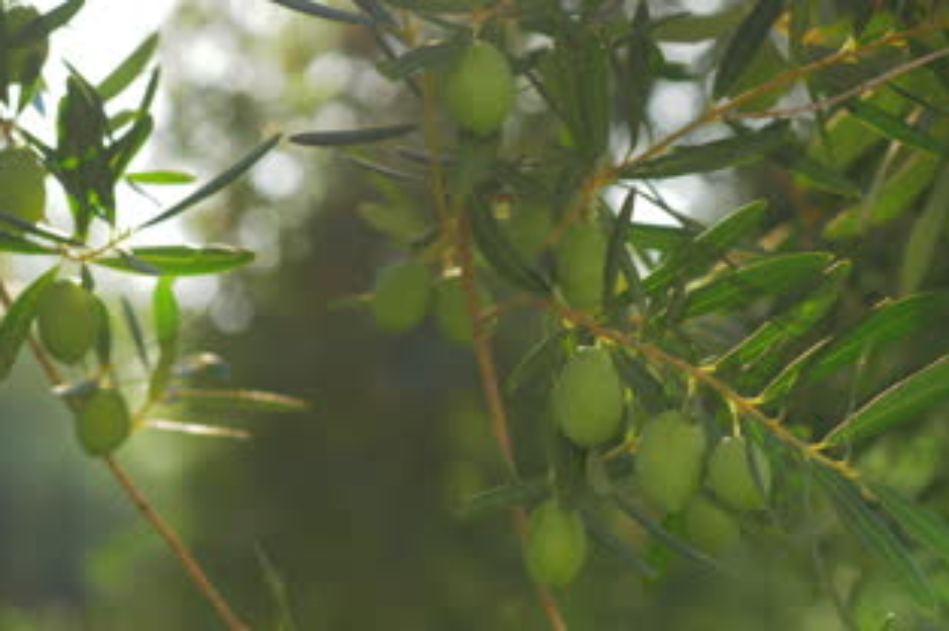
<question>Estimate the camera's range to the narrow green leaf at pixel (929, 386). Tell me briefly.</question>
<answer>It's 536 mm away.</answer>
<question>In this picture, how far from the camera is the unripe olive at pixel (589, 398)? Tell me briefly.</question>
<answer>502 mm, roughly.</answer>
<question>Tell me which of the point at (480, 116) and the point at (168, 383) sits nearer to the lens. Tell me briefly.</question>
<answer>The point at (480, 116), by the look of it.</answer>
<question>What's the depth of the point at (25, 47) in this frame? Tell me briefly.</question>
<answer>Roughly 568 mm.</answer>
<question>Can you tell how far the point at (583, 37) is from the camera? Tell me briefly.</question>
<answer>About 529 mm.</answer>
